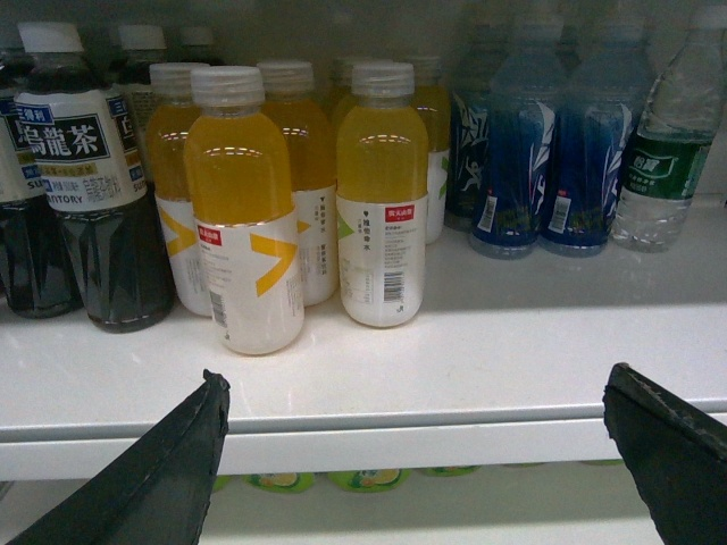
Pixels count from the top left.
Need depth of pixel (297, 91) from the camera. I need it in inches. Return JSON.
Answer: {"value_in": 12.5}
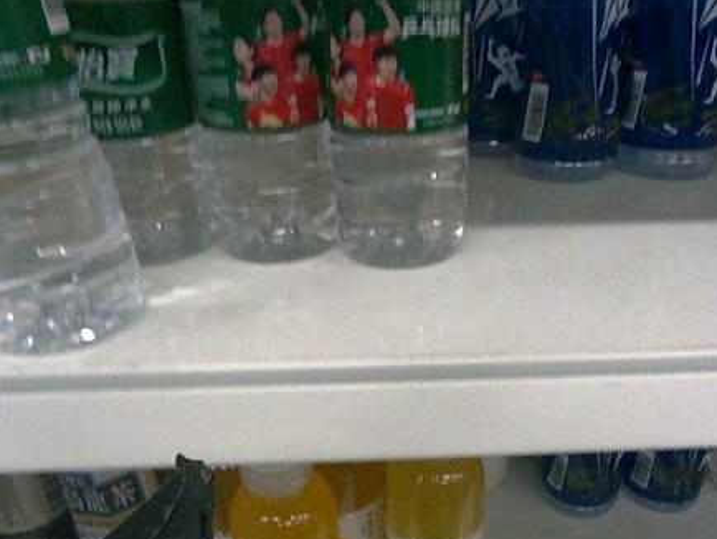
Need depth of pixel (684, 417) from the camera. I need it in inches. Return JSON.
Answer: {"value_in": 9.0}
